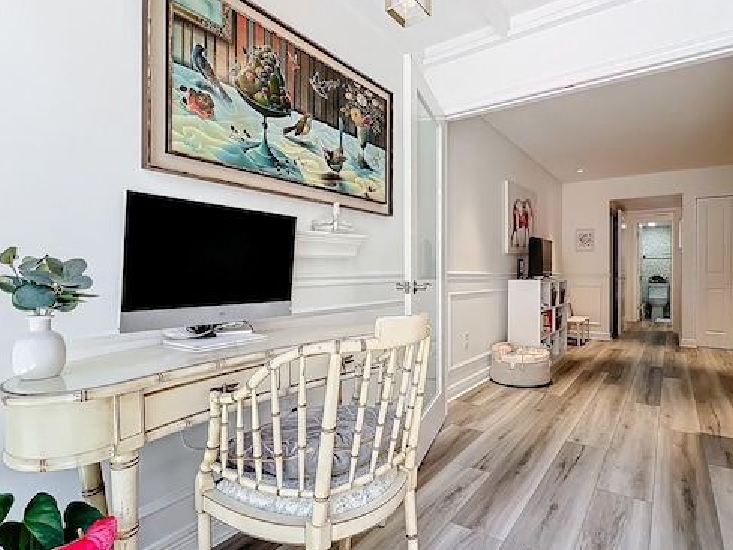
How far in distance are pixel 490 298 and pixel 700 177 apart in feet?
12.6

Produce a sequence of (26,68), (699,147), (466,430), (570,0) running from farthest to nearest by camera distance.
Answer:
(699,147)
(466,430)
(570,0)
(26,68)

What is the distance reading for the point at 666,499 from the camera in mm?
1772

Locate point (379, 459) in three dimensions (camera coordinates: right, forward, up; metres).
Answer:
(0.05, 1.19, -0.53)

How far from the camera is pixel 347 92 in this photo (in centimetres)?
224

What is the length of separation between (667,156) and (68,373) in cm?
603

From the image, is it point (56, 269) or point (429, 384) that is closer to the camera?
point (56, 269)

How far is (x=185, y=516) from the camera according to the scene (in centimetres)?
160

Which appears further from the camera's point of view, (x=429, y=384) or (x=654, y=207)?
(x=654, y=207)

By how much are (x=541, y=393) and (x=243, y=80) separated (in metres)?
3.23

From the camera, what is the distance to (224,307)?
149 cm

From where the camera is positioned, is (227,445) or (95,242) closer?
(227,445)

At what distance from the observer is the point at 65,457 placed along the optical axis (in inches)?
36.8

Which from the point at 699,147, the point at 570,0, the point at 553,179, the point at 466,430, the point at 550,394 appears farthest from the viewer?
the point at 553,179

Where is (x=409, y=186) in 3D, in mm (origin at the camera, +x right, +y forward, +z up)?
(231, 2071, 443)

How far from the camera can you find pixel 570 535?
1575 millimetres

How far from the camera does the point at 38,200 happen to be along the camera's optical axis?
1.28 metres

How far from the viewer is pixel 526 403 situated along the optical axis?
3209mm

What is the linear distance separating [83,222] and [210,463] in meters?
0.83

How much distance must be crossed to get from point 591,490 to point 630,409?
145 cm

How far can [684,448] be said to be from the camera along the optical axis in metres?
2.27

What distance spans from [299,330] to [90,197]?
0.82 metres

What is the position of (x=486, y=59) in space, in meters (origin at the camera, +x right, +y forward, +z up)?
(0.81, 2.69, 1.43)
